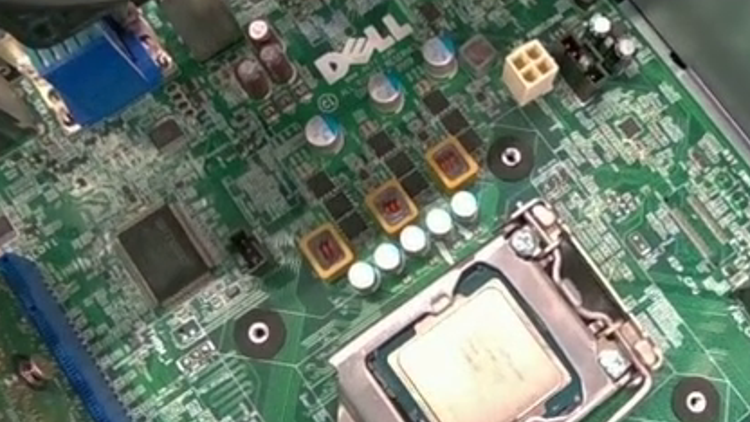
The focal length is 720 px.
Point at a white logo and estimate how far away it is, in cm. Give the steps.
Location: (336, 64)
Opposite edges: (321, 74), (400, 23)
Size in pixels = sqrt((400 - 321)^2 + (74 - 23)^2) = 94 px
Actual size: about 2.5 cm
Distance from the camera = focal length * actual size / size in pixels = 720 * 2.5 / 94 = 19.1 cm
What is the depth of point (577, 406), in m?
0.168
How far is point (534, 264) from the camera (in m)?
0.176
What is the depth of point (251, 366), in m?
0.169
